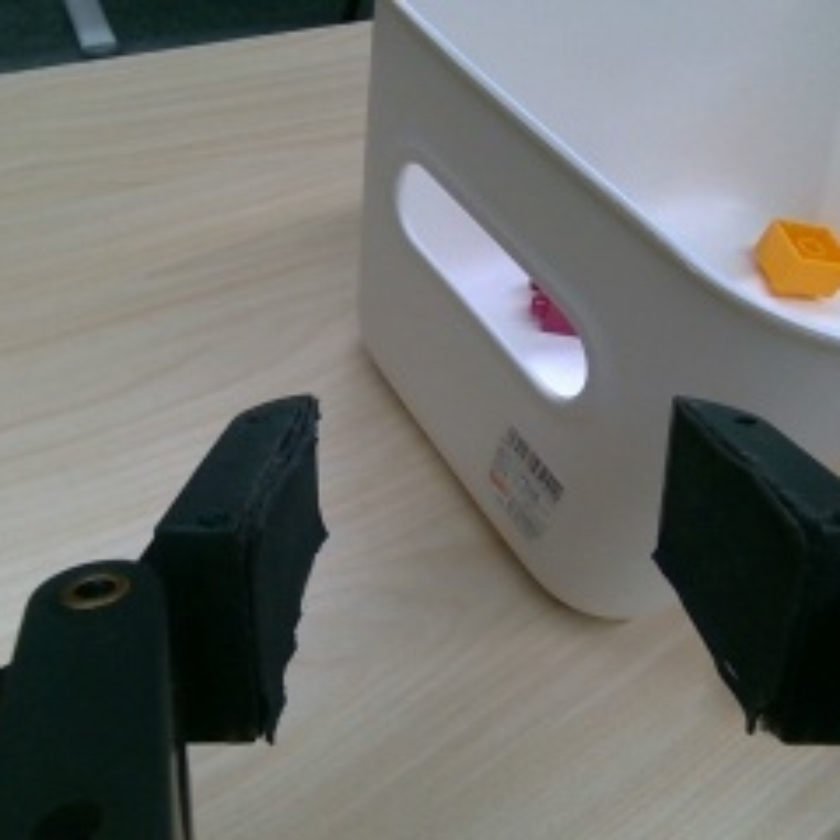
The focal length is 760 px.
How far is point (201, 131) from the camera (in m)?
0.386
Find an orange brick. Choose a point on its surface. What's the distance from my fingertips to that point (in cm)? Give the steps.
Where the fingertips would meet: pixel (494, 470), depth ≈ 11.4 cm
Orange brick: pixel (806, 257), depth ≈ 36.7 cm
Forward = object depth - fingertip depth = 36.7 - 11.4 = 25.3 cm
Right of the fingertips ≈ 17.3 cm
Down from the fingertips ≈ -8.7 cm
Distance = sqrt(forward^2 + right^2 + down^2) = sqrt(25.3^2 + 17.3^2 + (-8.7)^2) = 31.9 cm
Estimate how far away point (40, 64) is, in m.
1.487
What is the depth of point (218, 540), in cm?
7.1
